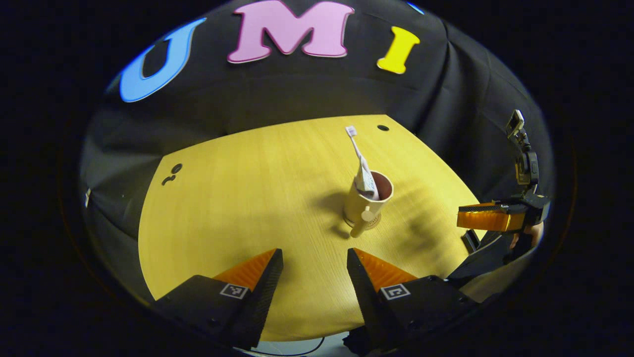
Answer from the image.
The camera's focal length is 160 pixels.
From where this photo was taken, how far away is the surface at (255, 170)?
about 16.8 inches
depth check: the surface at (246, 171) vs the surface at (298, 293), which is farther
the surface at (246, 171)
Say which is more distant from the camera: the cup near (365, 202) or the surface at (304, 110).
the surface at (304, 110)
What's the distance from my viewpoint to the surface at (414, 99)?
about 24.2 inches
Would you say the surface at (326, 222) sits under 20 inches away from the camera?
yep
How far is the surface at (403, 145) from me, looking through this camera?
about 21.7 inches
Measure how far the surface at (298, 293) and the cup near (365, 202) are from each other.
about 8.8 inches
